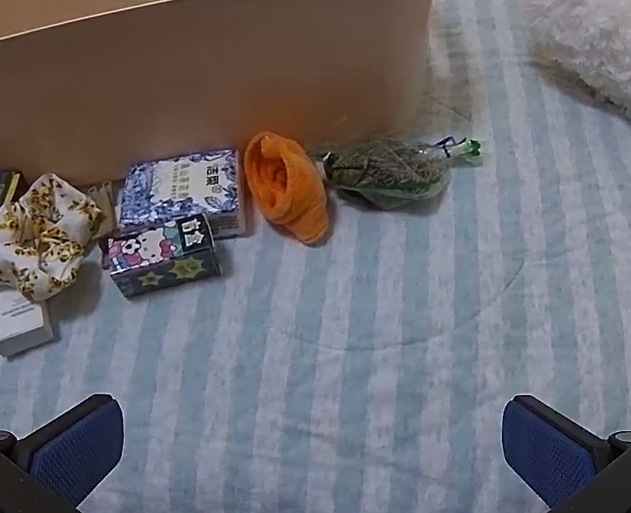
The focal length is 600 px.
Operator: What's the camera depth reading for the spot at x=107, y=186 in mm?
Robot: 338 millimeters
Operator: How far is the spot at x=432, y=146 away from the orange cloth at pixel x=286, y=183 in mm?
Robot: 85 millimeters
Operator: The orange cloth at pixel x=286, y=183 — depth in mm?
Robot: 320 millimeters
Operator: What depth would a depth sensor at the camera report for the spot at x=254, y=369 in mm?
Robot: 274 millimeters
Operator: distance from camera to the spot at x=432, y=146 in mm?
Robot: 335 millimeters
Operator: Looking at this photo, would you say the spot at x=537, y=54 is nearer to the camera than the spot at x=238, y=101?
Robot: no
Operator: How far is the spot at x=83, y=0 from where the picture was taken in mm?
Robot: 431 millimeters
